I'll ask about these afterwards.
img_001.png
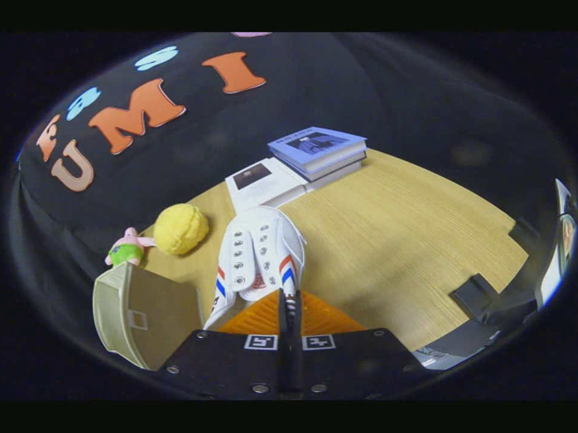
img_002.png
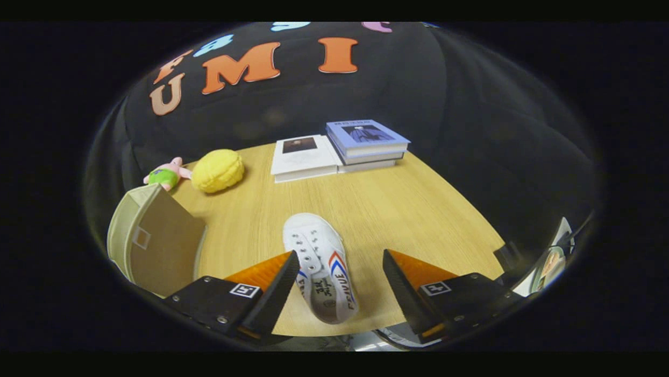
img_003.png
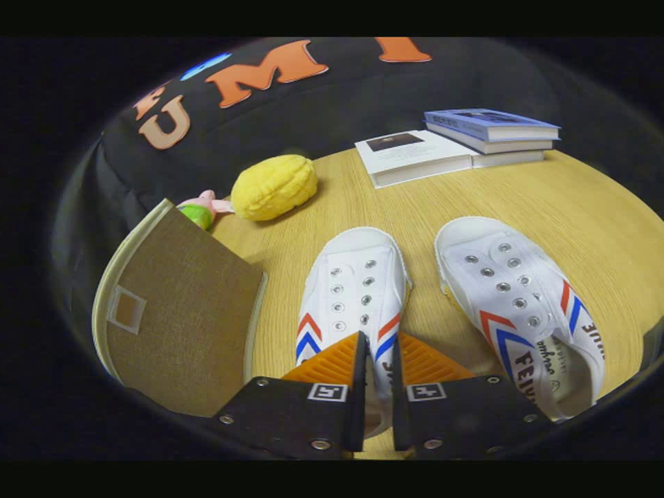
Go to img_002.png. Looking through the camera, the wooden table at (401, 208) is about 34 cm away.
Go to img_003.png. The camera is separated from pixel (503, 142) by 23 cm.
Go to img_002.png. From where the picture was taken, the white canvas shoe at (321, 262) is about 19 cm away.
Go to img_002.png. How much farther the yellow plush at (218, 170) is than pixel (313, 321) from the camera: 19 cm.
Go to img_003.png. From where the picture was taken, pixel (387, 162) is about 34 cm away.
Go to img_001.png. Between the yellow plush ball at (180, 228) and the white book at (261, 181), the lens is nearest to the yellow plush ball.
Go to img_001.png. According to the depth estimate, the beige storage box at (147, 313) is 20 cm from the camera.
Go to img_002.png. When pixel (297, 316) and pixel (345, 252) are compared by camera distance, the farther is pixel (345, 252).
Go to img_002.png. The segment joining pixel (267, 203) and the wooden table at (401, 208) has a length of 29 cm.
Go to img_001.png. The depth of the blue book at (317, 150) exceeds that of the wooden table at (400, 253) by 15 cm.
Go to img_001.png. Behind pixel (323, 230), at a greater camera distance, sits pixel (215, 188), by 31 cm.
